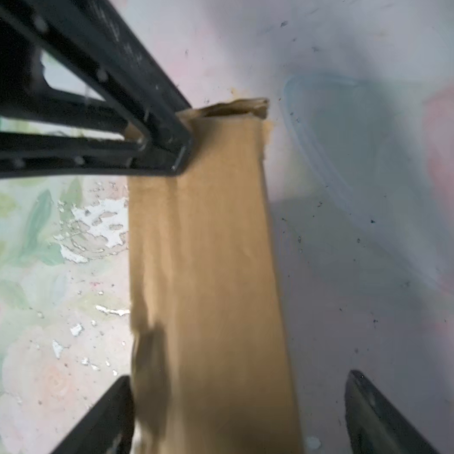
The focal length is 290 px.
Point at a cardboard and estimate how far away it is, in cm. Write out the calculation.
Location: (213, 390)
Opposite edges: (131, 297), (276, 283)
Size in pixels = √((276 - 131)² + (297 - 283)²) = 146 px
Physical size ≈ 4.6 cm
Depth = focal length × physical size / size in pixels = 290 × 4.6 / 146 = 9.1 cm
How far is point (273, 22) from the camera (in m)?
0.292
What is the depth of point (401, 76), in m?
0.263
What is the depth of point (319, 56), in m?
0.278
